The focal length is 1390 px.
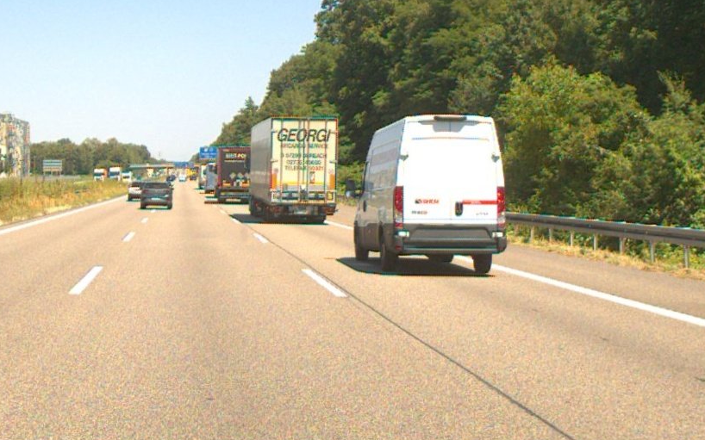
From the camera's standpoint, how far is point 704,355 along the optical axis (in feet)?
44.5

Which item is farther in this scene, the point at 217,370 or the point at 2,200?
the point at 2,200

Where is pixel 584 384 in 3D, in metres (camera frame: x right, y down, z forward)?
(1.83, 1.24, 11.33)

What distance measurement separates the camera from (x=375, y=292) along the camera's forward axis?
2018 cm

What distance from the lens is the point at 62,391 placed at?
10341 mm

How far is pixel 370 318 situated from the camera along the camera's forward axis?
16.6 m

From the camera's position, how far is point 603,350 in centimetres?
1372

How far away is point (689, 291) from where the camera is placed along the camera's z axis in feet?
70.9

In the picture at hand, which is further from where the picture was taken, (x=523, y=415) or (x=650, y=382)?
(x=650, y=382)

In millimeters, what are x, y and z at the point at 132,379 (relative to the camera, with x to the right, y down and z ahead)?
(-1762, 1217, 11071)

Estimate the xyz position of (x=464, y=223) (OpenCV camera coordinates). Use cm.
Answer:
(182, 5, 2312)

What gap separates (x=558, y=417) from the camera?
9.69 metres

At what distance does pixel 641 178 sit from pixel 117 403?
92.3 ft

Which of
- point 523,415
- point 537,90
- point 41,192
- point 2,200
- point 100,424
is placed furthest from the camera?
point 41,192

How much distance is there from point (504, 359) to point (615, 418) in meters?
3.26

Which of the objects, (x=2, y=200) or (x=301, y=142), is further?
(x=2, y=200)

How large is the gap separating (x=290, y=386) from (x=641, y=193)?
26973 mm

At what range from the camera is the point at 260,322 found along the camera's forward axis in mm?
15892

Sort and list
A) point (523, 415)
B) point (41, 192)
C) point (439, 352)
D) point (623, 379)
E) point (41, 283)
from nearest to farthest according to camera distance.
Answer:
point (523, 415) → point (623, 379) → point (439, 352) → point (41, 283) → point (41, 192)

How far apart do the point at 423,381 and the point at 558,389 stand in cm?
104

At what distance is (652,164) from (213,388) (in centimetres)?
2686

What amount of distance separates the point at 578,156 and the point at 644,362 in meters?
32.8

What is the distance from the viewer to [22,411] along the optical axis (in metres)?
9.27
